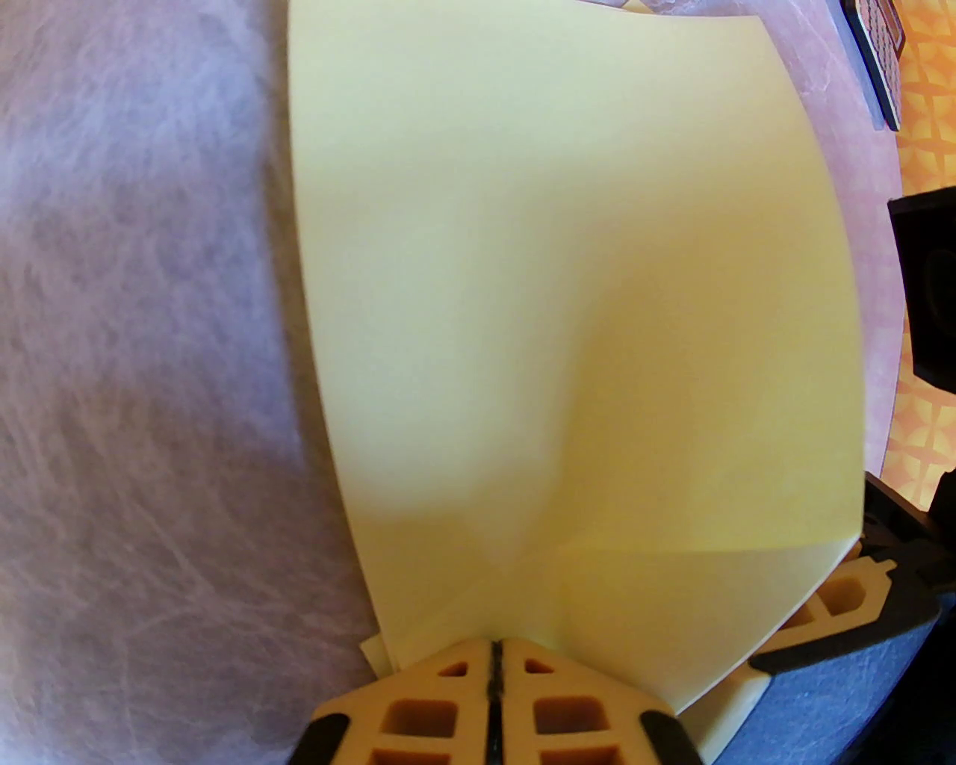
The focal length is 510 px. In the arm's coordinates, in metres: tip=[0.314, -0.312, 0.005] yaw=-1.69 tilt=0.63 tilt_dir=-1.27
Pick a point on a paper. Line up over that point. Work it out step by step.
Paper: at (576, 258)
Spot straight below the gripper: (452, 632)
Gap right in the picture ≈ 0.013 m
Gap up in the picture ≈ 0.070 m
Picture right, in the arm's axes = (cos(yaw), sin(yaw)) = (cos(-1.69), sin(-1.69)) = (-0.119, -0.993)
Picture up, in the arm's axes = (-sin(yaw), cos(yaw)) = (0.993, -0.119)
Move = gap right × picture right + gap up × picture up = 0.013 × (-0.119, -0.993) + 0.070 × (0.993, -0.119) = (0.068, -0.021) m
Target = tip + move = (0.314, -0.312) + (0.068, -0.021) = (0.382, -0.333) m
Distance to move = √(0.068² + (-0.021)²) = 0.071 m
Already lined up (within 0.02 m)? 0.071 ≥ 0.02, so no
